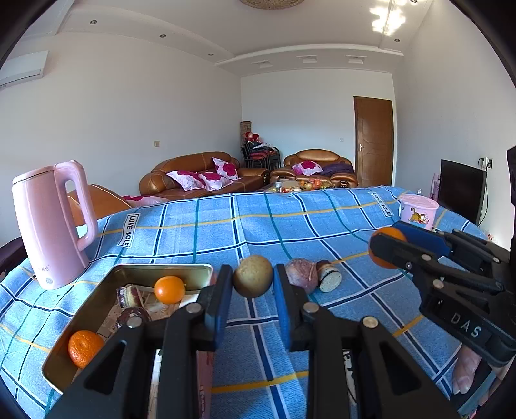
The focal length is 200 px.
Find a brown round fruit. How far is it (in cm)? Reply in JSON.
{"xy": [253, 279], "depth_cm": 11.0}
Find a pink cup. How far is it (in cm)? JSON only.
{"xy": [418, 211], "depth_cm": 30.1}
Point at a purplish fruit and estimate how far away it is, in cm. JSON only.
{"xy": [302, 279], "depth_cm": 20.9}
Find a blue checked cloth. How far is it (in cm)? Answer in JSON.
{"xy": [290, 232], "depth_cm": 37.3}
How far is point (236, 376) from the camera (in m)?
0.133
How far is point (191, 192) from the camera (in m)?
2.045
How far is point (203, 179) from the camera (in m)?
2.483
